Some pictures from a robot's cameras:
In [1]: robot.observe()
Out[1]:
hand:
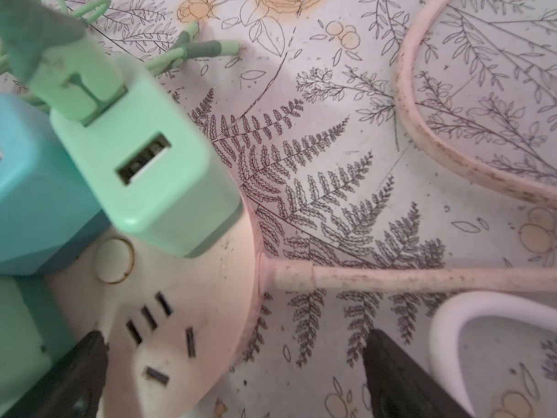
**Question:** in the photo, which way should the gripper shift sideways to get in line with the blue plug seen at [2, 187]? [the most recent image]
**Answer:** left

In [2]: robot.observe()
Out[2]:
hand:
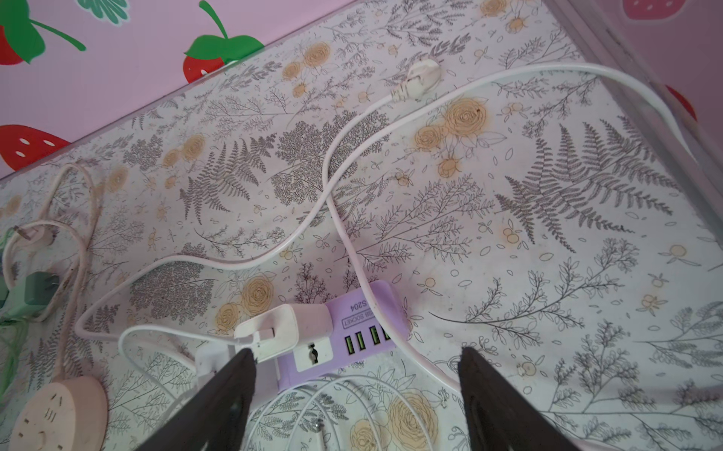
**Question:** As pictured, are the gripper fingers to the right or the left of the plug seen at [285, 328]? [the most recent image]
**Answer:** right

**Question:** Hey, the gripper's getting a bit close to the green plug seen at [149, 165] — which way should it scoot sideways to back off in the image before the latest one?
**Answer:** right

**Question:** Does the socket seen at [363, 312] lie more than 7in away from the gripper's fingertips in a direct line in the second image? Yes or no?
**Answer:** no

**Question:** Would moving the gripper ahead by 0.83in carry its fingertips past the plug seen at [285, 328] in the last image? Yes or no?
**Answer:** no

